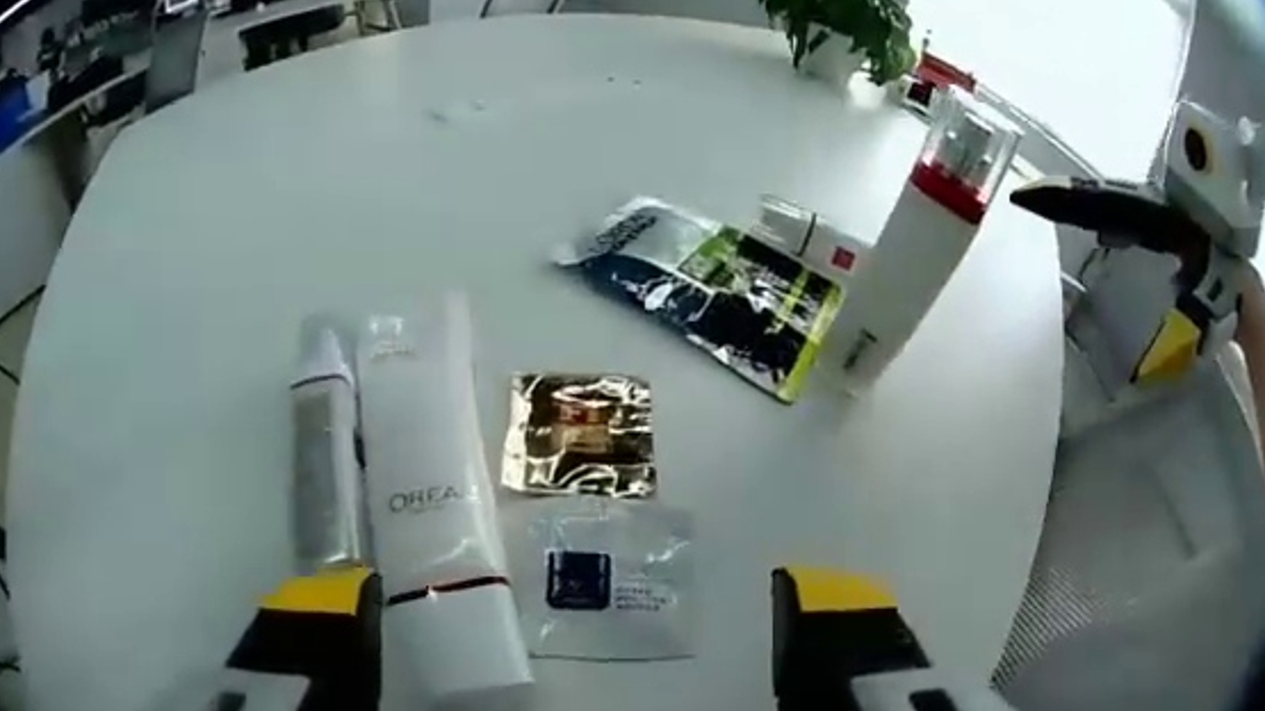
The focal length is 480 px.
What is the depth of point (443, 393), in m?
0.188
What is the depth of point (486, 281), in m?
0.267
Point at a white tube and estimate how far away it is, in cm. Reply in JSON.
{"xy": [431, 500], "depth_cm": 14.9}
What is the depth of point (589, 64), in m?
0.606
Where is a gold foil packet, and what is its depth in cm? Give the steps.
Pixel: (580, 436)
Opposite edges: (507, 435), (650, 435)
Span in the image = 650 - 507 = 143 px
Actual span ≈ 6.3 cm
Distance = focal length * actual span / span in the image = 480 * 6.3 / 143 = 21.1 cm
